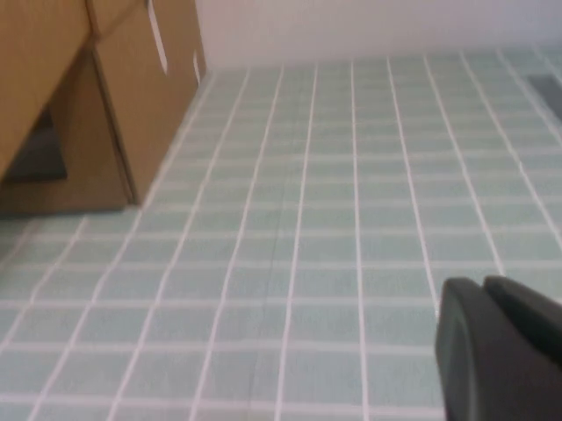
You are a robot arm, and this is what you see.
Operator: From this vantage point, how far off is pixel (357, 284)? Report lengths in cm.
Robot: 37.5
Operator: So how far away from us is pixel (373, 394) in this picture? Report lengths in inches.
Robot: 11.8
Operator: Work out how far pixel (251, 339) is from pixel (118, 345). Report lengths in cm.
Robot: 8.8
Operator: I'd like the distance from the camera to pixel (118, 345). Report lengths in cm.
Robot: 34.8
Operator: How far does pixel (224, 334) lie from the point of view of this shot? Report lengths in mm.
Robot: 347
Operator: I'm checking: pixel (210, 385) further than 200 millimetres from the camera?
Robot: yep
